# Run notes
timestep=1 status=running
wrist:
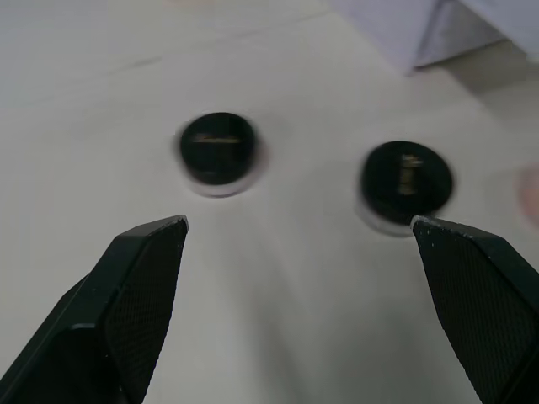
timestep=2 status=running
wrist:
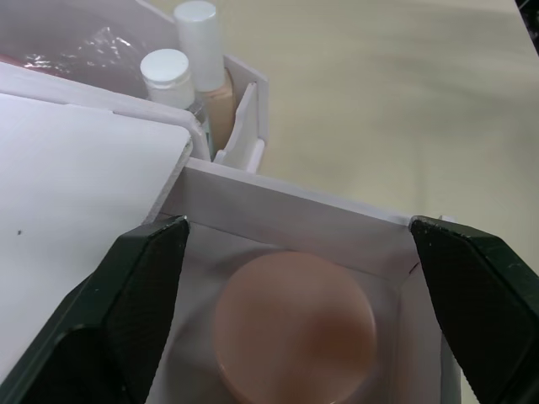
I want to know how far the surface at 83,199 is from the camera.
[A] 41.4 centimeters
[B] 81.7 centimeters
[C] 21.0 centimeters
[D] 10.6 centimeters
[D] 10.6 centimeters
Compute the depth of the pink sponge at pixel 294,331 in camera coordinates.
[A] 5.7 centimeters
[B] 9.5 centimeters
[B] 9.5 centimeters
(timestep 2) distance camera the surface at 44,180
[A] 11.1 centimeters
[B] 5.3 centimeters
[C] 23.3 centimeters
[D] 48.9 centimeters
[A] 11.1 centimeters
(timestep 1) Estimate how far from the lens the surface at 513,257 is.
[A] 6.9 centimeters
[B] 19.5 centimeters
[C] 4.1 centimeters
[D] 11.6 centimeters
[A] 6.9 centimeters
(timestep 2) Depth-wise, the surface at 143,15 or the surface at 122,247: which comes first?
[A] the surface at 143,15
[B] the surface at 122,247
[B] the surface at 122,247
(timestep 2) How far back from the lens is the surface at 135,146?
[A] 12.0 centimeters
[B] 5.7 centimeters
[A] 12.0 centimeters
